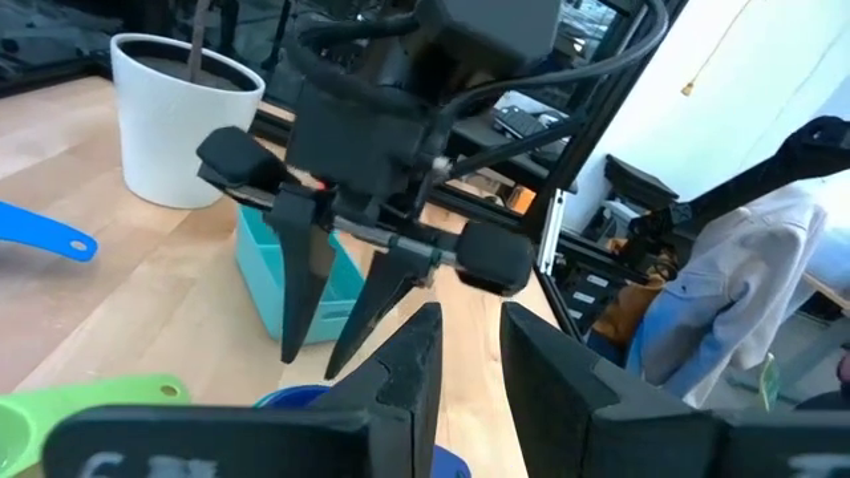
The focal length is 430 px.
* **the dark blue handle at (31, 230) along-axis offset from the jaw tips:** 199 mm.
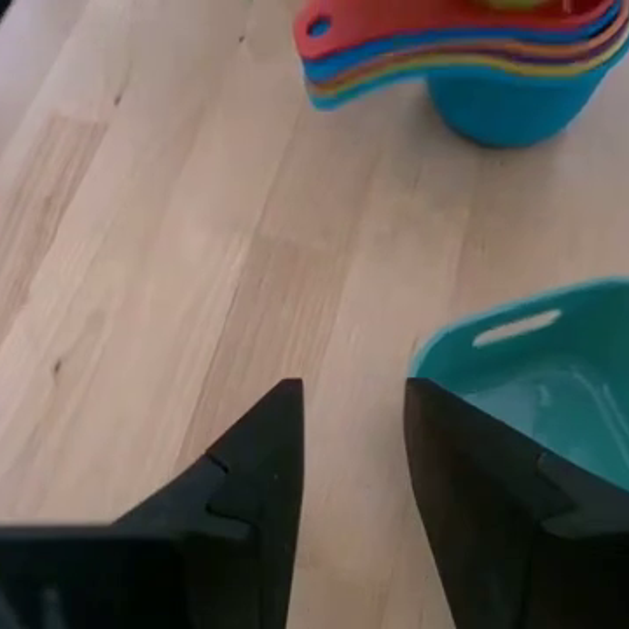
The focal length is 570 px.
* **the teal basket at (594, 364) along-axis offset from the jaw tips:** 109 mm.
